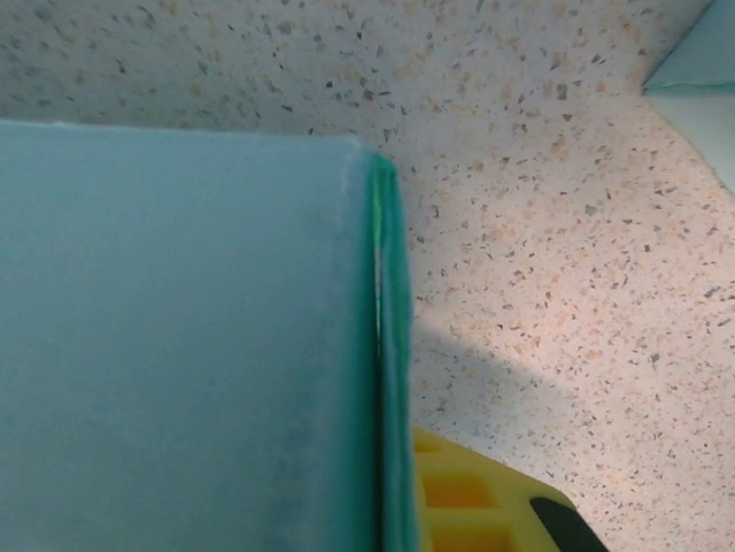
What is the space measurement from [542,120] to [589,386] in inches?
4.26

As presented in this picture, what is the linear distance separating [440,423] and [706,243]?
11.9cm

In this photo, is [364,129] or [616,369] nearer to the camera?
[364,129]

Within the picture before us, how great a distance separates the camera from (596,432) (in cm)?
19.2

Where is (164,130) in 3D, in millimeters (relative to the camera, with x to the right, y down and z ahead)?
(-61, -45, 133)

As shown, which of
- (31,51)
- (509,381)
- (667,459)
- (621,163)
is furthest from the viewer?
(667,459)

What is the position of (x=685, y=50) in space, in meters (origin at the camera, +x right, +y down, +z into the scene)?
(0.090, -0.066, 0.127)

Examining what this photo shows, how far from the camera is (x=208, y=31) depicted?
0.124m

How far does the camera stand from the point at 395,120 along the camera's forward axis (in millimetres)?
136

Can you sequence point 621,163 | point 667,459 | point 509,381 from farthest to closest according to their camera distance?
point 667,459
point 509,381
point 621,163

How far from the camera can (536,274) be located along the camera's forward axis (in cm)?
16.0

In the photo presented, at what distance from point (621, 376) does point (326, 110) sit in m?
0.152

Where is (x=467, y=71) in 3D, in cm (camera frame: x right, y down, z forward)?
(2.9, -6.1, 13.2)

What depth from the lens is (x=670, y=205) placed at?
0.498 ft

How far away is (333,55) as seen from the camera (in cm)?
12.8

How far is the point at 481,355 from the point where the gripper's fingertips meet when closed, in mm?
90

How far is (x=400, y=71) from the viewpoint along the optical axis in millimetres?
131

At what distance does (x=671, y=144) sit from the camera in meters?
0.143

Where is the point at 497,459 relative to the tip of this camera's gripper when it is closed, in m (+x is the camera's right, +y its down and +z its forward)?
(0.054, 0.043, 0.101)

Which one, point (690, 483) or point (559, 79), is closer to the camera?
point (559, 79)

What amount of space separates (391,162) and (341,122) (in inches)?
0.76

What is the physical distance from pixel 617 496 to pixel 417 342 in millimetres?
131

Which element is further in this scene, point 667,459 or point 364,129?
point 667,459

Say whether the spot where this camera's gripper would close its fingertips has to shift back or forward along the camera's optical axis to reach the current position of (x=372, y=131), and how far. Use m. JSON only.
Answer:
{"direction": "forward", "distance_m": 0.044}

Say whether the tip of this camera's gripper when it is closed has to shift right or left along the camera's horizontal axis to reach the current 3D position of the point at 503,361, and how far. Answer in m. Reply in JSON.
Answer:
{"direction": "right", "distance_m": 0.051}

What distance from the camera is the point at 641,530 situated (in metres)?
0.219

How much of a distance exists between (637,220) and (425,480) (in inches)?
5.07
